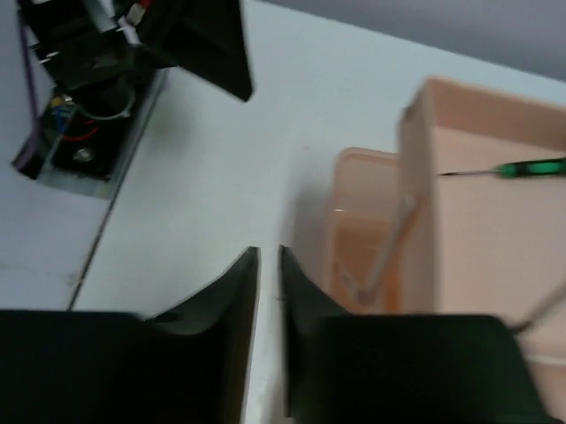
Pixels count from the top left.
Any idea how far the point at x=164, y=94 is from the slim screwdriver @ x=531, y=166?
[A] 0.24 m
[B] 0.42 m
B
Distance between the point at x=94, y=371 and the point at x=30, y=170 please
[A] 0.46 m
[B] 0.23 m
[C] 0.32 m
A
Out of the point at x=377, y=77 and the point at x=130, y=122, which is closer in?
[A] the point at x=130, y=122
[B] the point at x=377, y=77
A
